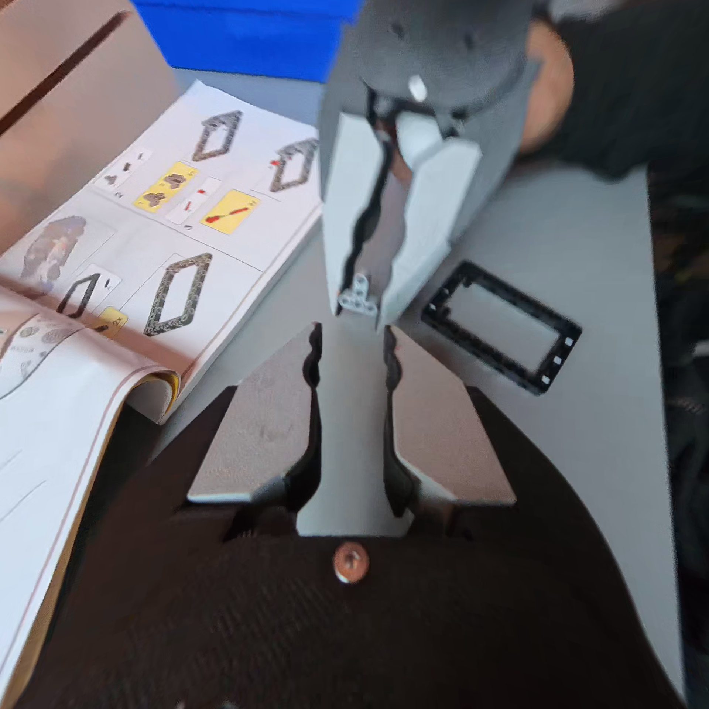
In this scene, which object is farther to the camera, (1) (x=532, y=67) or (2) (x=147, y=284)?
(2) (x=147, y=284)

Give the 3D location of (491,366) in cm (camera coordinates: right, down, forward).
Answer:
(8.7, 0.8, 18.9)

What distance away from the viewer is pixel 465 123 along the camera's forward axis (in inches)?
5.16

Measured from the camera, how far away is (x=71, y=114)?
0.969 feet

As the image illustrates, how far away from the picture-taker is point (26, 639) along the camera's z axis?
0.124m

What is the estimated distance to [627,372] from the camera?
0.615 ft

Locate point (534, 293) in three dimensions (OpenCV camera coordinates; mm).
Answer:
(127, -43, 209)

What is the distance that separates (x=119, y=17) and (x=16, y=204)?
1.005ft

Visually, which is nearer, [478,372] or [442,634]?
[442,634]

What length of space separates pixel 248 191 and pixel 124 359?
16.7 centimetres

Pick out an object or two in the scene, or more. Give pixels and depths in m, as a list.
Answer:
- blue bin [249, 34]: 0.276 m
- T-beam [358, 299]: 0.171 m
- grey table [537, 211]: 0.235 m
- brown cardboard box [57, 96]: 0.308 m
- open instruction booklet [153, 230]: 0.231 m

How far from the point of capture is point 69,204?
9.55 inches

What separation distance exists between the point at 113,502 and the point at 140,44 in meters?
0.481

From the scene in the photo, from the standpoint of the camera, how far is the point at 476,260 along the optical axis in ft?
0.719

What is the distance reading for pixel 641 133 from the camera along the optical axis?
216 mm

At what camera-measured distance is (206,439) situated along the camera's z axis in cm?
7.6

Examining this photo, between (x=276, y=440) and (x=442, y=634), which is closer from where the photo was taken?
(x=442, y=634)

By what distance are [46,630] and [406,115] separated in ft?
0.961
